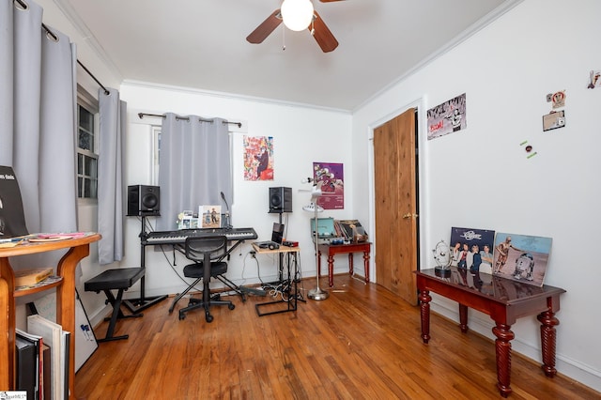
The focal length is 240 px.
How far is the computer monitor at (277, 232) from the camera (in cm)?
294.5
